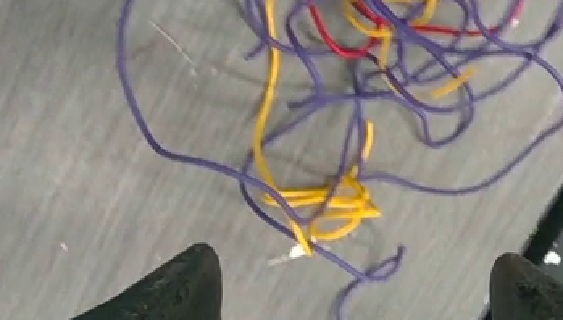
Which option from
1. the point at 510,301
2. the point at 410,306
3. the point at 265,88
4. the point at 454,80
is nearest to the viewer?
the point at 510,301

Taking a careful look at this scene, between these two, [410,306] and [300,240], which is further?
[410,306]

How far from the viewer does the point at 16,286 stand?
0.748ft

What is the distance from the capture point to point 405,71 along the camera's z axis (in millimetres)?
244

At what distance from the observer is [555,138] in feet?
0.920

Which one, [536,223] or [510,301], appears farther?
[536,223]

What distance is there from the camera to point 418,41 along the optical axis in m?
0.241

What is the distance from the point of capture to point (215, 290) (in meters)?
0.142

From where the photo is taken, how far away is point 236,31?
219mm

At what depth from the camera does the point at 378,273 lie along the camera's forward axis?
0.276 metres

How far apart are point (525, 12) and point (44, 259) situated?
0.614 ft

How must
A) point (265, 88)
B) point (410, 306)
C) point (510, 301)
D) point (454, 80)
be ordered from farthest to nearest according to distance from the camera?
point (410, 306) → point (454, 80) → point (265, 88) → point (510, 301)

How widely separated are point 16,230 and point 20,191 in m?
0.013

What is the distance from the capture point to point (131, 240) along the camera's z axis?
0.770ft

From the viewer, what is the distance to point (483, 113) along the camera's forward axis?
0.864 feet

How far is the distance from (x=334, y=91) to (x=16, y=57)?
0.098m

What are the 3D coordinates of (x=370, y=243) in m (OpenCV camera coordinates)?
(0.035, 0.032, 0.269)

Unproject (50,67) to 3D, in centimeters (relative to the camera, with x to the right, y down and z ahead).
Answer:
(-6.4, -2.6, 20.6)

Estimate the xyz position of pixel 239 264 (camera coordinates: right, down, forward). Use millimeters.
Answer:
(-14, 37, 252)

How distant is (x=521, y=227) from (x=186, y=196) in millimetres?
148

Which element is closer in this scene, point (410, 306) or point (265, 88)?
point (265, 88)

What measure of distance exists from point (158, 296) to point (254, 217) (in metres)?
0.134

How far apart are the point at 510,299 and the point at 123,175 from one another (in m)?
0.141
